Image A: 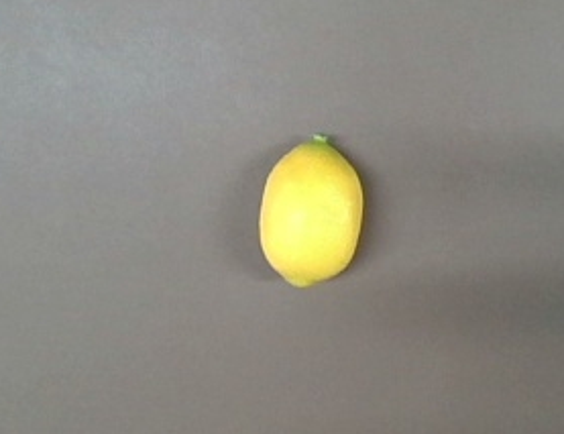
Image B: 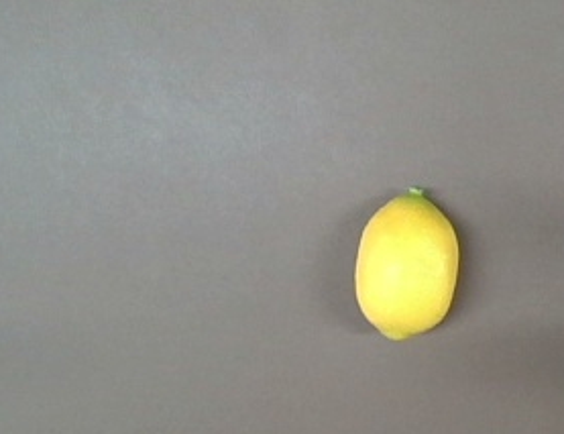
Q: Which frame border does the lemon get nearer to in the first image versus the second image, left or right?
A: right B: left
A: B
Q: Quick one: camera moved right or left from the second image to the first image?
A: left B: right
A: B
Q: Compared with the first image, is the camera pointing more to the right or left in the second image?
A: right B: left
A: B
